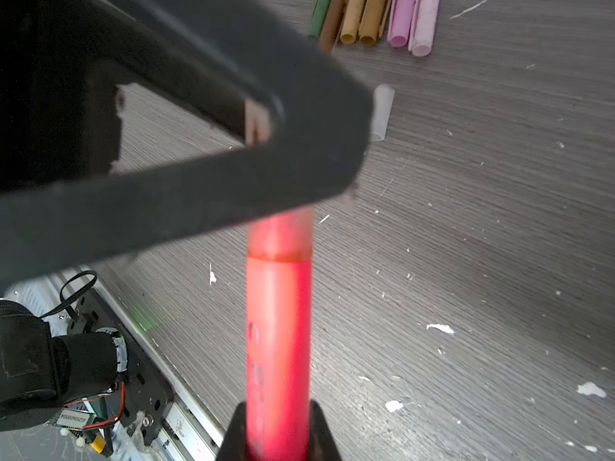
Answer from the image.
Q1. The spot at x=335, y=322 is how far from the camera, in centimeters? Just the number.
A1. 24.0

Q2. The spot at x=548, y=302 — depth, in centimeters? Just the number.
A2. 19.2

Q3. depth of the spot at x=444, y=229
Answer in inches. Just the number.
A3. 8.7

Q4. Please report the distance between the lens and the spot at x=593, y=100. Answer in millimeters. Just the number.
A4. 201

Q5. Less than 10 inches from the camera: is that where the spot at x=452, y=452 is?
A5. Yep

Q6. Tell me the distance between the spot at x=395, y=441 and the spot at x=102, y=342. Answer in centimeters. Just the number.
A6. 29.6

